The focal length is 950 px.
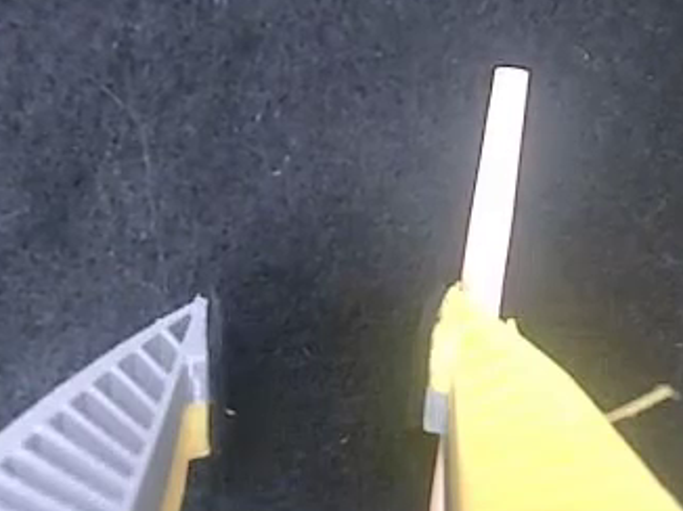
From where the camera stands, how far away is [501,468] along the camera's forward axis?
93 mm

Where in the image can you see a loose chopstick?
(497, 176)

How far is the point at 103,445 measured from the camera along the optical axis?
96 mm

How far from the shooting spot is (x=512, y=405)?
4.03 inches

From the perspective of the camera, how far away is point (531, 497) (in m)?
0.088

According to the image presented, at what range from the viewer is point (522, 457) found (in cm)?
9.4

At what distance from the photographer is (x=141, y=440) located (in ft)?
0.318

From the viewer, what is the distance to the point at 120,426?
99mm

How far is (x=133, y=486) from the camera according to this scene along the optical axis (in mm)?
92
